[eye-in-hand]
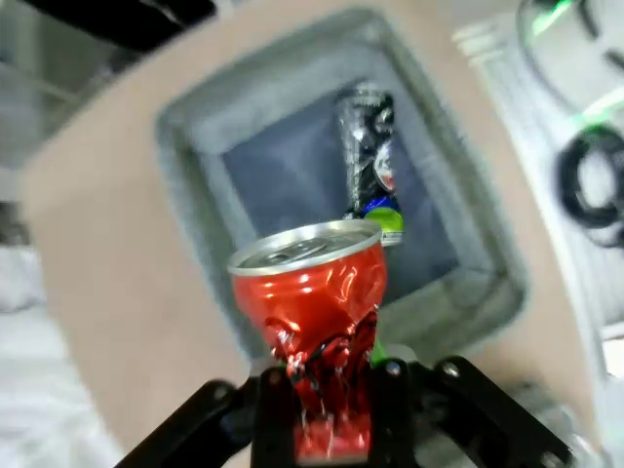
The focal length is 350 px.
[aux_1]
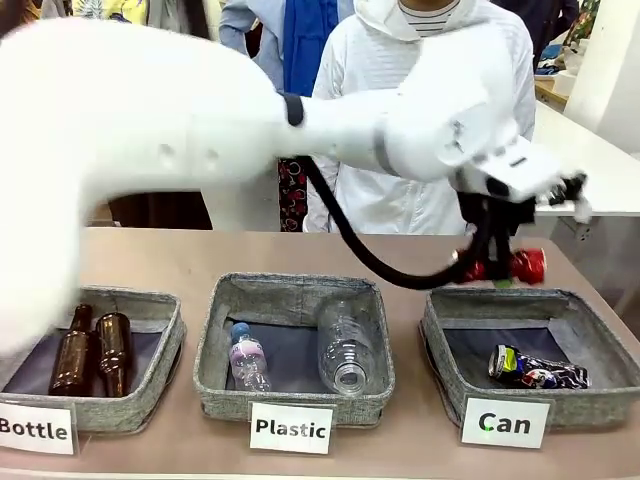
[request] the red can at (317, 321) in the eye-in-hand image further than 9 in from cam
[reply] Nope
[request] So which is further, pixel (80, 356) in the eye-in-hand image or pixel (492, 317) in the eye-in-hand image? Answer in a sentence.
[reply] I think pixel (80, 356) in the eye-in-hand image.
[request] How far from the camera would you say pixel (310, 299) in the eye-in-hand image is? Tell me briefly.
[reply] Roughly 4.2 in.
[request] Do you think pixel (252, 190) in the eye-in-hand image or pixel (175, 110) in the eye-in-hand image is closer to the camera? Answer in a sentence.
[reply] That's pixel (175, 110) in the eye-in-hand image.
